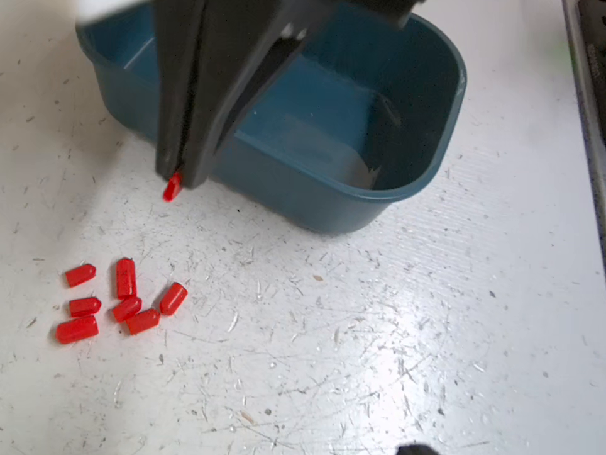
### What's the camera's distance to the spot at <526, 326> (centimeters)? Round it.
around 31 centimeters

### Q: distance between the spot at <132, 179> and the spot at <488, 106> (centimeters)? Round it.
around 30 centimeters

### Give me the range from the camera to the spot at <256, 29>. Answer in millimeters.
around 126 millimeters

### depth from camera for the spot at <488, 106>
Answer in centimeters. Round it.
around 41 centimeters

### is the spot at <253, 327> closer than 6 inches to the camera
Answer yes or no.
no

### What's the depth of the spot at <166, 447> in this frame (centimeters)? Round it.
around 21 centimeters

